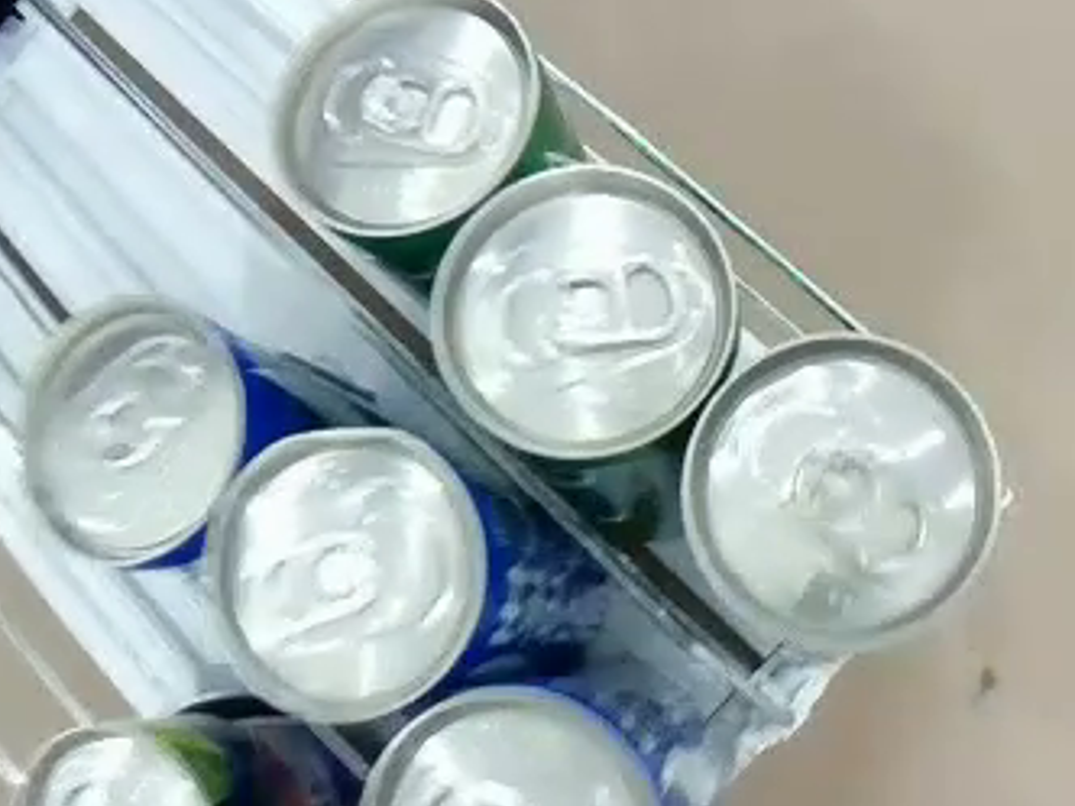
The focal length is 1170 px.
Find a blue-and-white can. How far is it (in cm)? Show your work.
Location: (380, 581)
Edges: (369, 430), (437, 690)
Size in the image = sqrt((437 - 369)**2 + (690 - 430)**2) = 269 px
Actual size ~ 4.6 cm
Depth = focal length * actual size / size in the image = 1170 * 4.6 / 269 = 20.0 cm
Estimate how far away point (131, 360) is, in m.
0.206
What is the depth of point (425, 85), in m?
0.199
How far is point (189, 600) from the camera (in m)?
0.346
